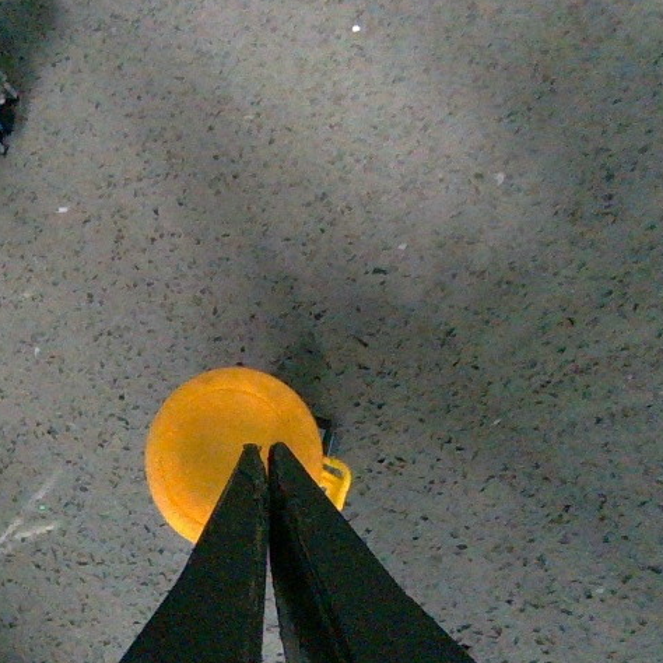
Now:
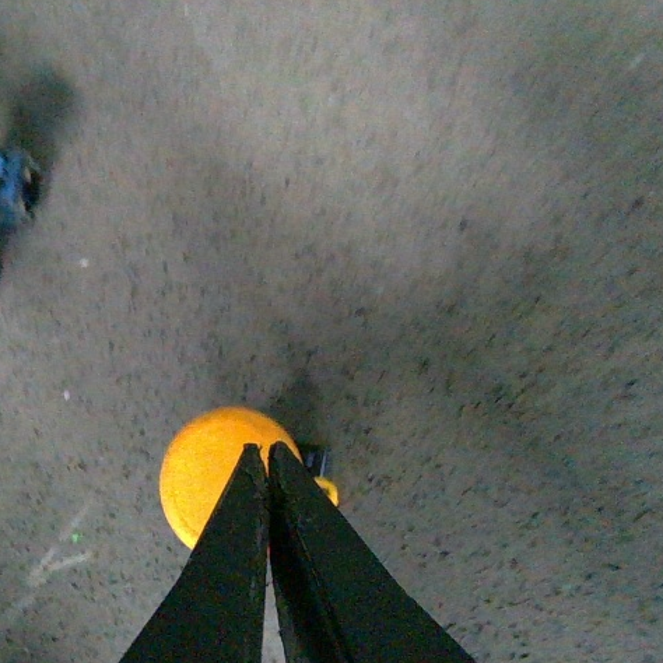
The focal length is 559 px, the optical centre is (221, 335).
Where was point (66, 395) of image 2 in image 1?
[36, 351]
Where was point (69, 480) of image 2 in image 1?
[35, 447]
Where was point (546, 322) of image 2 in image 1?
[590, 292]
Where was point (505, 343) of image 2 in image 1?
[542, 313]
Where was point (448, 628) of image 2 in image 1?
[461, 631]
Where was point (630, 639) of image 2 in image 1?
out of view
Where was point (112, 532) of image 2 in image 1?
[82, 507]
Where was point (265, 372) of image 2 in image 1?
[265, 335]
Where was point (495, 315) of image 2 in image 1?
[532, 281]
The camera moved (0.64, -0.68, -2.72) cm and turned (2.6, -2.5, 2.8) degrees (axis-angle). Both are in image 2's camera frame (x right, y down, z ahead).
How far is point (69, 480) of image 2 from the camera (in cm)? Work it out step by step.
Match in image 1: (35, 447)
Lens distortion: small
Without the rotation = (35, 447) rotated by (-2.6, 2.5, -2.8) degrees = (66, 480)
Parallax in x = 66 − 69 = -3 px, too small to triangulate
Depth by eye ≈ 22.8 cm
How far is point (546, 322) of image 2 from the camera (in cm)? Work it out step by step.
Match in image 1: (590, 292)
Lens distortion: small
Without the rotation = (590, 292) rotated by (-2.6, 2.5, -2.8) degrees = (623, 297)
Parallax in x = 623 − 546 = 77 px
Pixels from centre = 623 − 221 = 402 px
Depth = (focal length × move right − pixels from centre × move ahead) / parallax = (559 × 0.64 − 402 × (-2.72)) / 77 = (357.76 − (-1093.44)) / 77 = 1451.2 / 77 = 18.8 cm
